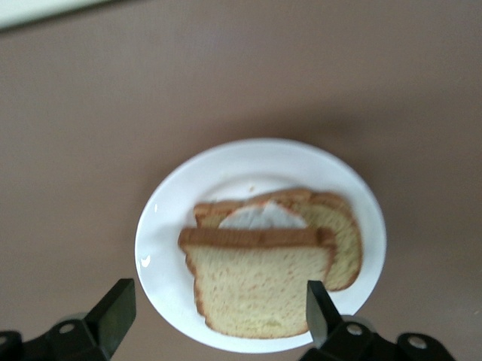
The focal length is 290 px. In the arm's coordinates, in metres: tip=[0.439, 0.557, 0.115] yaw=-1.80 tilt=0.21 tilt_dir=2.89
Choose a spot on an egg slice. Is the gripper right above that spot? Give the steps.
Egg slice: at (263, 217)
Going straight down, the gripper lands at: (229, 215)
Error right in the picture ≈ 0.029 m
Error up in the picture ≈ 0.000 m
Picture right, in the arm's axes = (cos(yaw), sin(yaw)) = (cos(-1.80), sin(-1.80)) = (-0.227, -0.974)
Picture up, in the arm's axes = (-sin(yaw), cos(yaw)) = (0.974, -0.227)
Move = error right × picture right + error up × picture up = 0.029 × (-0.227, -0.974) + 0.000 × (0.974, -0.227) = (-0.007, -0.028) m
Target = tip + move = (0.439, 0.557) + (-0.007, -0.028) = (0.432, 0.529) m
Length of the move = √((-0.007)² + (-0.028)²) = 0.029 m
Lined up (within 0.02 m)? 0.029 ≥ 0.02, so no
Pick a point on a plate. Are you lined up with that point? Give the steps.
Plate: at (162, 249)
Going straight down, the gripper lands at: (229, 215)
Error right in the picture ≈ -0.064 m
Error up in the picture ≈ -0.034 m
Picture right, in the arm's axes = (cos(yaw), sin(yaw)) = (cos(-1.80), sin(-1.80)) = (-0.227, -0.974)
Picture up, in the arm's axes = (-sin(yaw), cos(yaw)) = (0.974, -0.227)
Move = error right × picture right + error up × picture up = -0.064 × (-0.227, -0.974) + (-0.034) × (0.974, -0.227) = (-0.019, 0.070) m
Target = tip + move = (0.439, 0.557) + (-0.019, 0.070) = (0.420, 0.627) m
Length of the move = √((-0.019)² + 0.070²) = 0.073 m
Lined up (within 0.02 m)? 0.073 ≥ 0.02, so no
